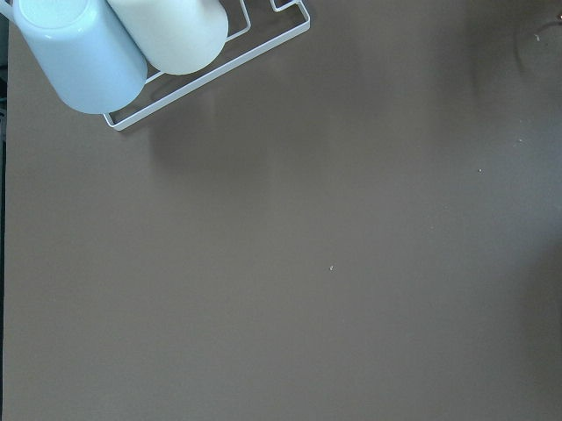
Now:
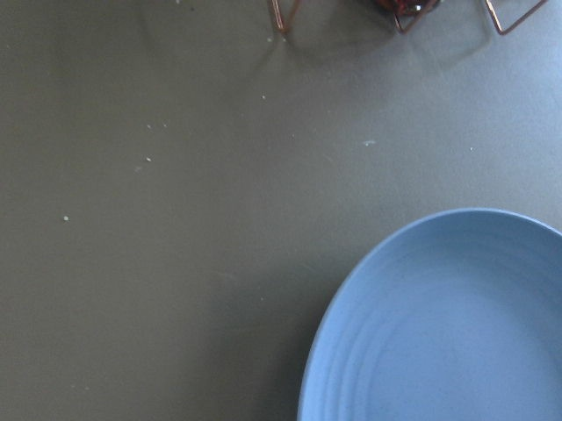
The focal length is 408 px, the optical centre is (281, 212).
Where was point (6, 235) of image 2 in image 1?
[453, 176]
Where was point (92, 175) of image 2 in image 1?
[492, 148]
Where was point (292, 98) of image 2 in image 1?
out of view
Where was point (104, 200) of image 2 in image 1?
[498, 161]
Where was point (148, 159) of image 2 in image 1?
[520, 139]
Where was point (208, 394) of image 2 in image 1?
[547, 264]
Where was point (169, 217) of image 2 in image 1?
[531, 172]
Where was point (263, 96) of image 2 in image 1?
out of view
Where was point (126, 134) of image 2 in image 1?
[509, 125]
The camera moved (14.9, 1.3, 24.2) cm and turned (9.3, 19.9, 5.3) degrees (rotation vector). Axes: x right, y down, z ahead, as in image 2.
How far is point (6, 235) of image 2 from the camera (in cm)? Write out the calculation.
Match in image 1: (453, 176)
Lens distortion: small
Corrected for the turn = (453, 176) rotated by (-9.3, -19.9, -5.3) degrees = (301, 235)
Shift in x = 301 - 6 = 295 px
Pixels from centre = 301 - 281 = 20 px
Depth = (focal length * move right - pixels from centre * move ahead) / shift = (408 * 14.9 - 20 * 24.2) / 295 = (6079.2 - 484) / 295 = 5595.2 / 295 = 19.0 cm
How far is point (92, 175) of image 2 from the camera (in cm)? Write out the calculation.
Match in image 1: (492, 148)
Lens distortion: small
Corrected for the turn = (492, 148) rotated by (-9.3, -19.9, -5.3) degrees = (330, 208)
Shift in x = 330 - 92 = 238 px
Pixels from centre = 330 - 281 = 49 px
Depth = (focal length * move right - pixels from centre * move ahead) / shift = (408 * 14.9 - 49 * 24.2) / 238 = (6079.2 - 1185.8) / 238 = 4893.4 / 238 = 20.6 cm
